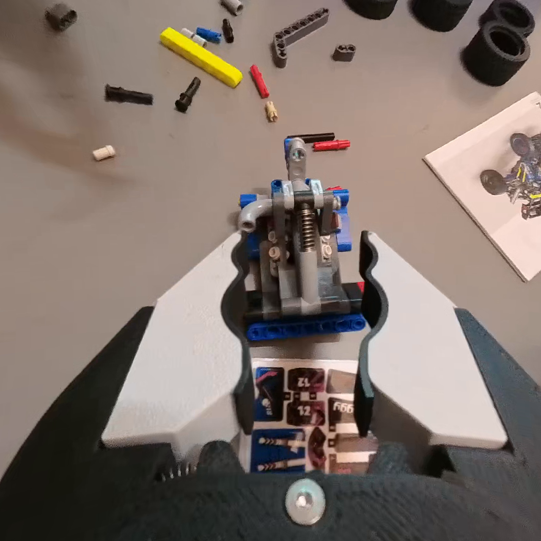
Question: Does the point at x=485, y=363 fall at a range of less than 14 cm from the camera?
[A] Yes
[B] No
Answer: A

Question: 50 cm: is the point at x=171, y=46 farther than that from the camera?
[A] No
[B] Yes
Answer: A

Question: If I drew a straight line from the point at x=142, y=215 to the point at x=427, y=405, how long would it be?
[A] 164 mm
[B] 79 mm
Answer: A

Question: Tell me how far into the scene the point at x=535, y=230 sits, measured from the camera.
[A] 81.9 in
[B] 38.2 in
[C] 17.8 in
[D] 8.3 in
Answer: D

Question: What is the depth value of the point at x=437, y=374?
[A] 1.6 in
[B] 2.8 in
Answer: B

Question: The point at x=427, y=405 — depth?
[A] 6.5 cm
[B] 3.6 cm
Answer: A

